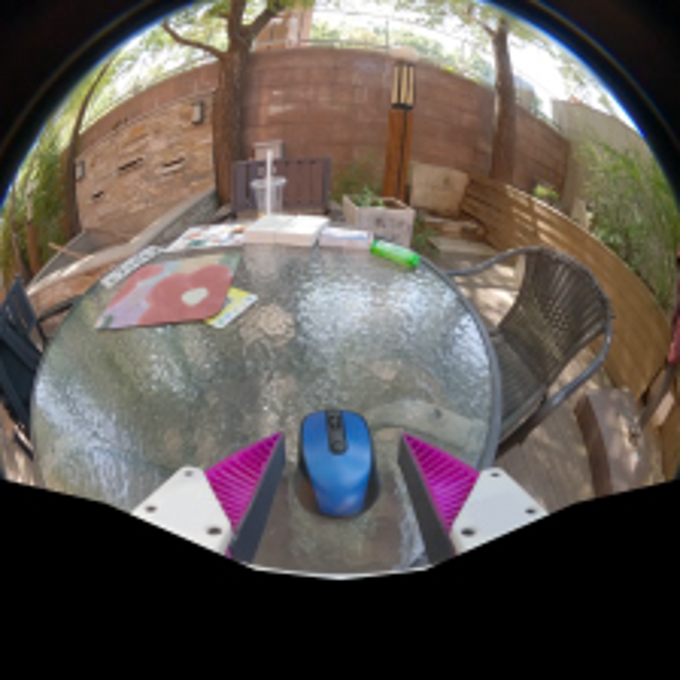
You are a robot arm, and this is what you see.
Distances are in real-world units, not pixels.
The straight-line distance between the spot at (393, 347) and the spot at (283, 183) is 49.3 centimeters.
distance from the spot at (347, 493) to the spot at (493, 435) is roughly 16.4 centimeters
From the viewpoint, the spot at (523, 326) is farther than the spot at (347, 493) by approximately 63.4 centimeters.
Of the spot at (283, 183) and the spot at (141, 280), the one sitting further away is the spot at (283, 183).
